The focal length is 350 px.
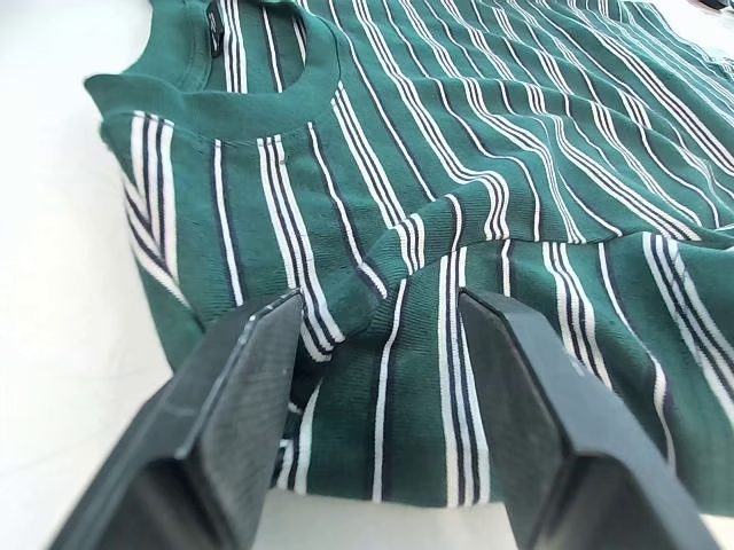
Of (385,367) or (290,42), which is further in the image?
(290,42)

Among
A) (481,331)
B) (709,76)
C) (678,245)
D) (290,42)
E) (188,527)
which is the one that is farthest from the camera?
(709,76)

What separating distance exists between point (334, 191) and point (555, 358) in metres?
0.095

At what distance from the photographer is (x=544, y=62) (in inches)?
9.14

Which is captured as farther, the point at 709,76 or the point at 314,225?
the point at 709,76

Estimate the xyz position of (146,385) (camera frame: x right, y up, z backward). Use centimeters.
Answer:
(-5.6, -2.4, -8.7)

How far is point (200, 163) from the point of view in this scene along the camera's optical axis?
0.381 feet

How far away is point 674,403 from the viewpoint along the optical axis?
99mm

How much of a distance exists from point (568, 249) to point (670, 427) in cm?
6.6

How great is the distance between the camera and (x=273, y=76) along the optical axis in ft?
0.534

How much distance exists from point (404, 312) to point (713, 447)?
0.092 m

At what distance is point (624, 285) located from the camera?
0.124 meters

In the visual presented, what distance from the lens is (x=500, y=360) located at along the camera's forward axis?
0.073 metres

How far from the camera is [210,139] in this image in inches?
4.96

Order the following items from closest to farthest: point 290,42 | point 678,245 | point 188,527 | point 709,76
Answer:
point 188,527 < point 678,245 < point 290,42 < point 709,76

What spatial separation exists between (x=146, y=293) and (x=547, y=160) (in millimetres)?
163

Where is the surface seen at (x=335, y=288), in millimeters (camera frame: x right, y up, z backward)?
(-11, 0, -106)

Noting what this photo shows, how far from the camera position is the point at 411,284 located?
0.107 meters

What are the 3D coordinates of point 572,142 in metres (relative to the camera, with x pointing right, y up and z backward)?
(0.105, 0.077, -0.182)

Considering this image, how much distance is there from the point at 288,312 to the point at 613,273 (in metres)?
0.117

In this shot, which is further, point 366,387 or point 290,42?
point 290,42

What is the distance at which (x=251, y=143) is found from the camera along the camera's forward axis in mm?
132

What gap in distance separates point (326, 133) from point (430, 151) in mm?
46
